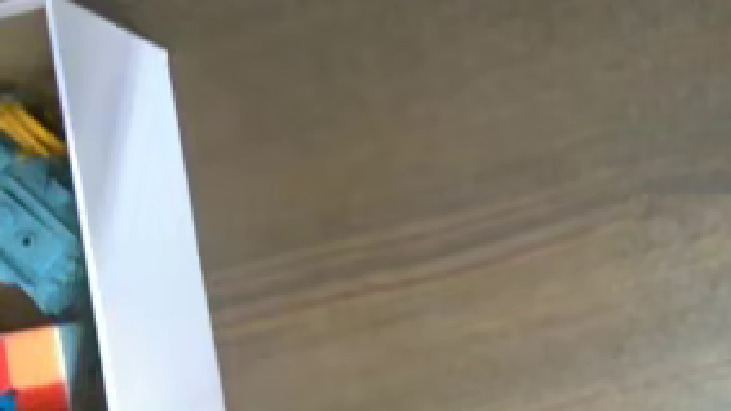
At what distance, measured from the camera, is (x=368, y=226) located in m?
0.41

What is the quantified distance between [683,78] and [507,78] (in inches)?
3.24

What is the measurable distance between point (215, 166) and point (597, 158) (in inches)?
7.32

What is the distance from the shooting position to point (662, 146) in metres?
0.38

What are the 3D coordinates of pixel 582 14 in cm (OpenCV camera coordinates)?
(10.4, -9.2, 38.9)

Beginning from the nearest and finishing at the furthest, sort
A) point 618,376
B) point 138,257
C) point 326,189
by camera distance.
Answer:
point 138,257
point 618,376
point 326,189

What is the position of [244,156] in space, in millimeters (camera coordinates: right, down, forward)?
(-58, -25, 419)

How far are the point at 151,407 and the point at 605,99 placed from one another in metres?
0.24

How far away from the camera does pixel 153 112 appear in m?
0.40

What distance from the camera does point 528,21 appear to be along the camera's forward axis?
39.4 cm

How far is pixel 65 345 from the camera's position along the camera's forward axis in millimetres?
378

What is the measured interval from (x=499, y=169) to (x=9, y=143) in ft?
0.71

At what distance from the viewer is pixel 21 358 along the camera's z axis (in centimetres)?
37.9

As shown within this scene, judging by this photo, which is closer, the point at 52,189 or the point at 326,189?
the point at 52,189

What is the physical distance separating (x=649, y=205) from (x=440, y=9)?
0.14m

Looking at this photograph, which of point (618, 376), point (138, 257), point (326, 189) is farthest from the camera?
point (326, 189)

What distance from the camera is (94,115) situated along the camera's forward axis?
0.34 meters

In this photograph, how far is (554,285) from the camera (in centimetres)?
38.7

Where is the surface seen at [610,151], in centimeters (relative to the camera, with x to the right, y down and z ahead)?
(11.6, -2.6, 38.4)

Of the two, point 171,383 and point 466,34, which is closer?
point 171,383

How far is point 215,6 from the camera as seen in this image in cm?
42.6

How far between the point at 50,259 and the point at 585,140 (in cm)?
23.9

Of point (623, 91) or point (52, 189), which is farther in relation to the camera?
point (623, 91)
